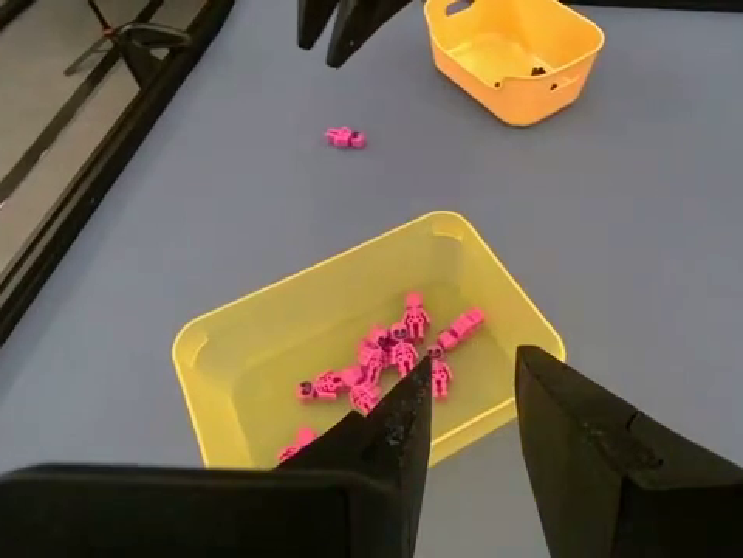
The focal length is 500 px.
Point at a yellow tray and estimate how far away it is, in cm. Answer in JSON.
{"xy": [505, 37], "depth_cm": 51.1}
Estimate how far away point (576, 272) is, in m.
0.36
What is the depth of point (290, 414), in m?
0.31
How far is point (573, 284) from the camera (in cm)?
35.7
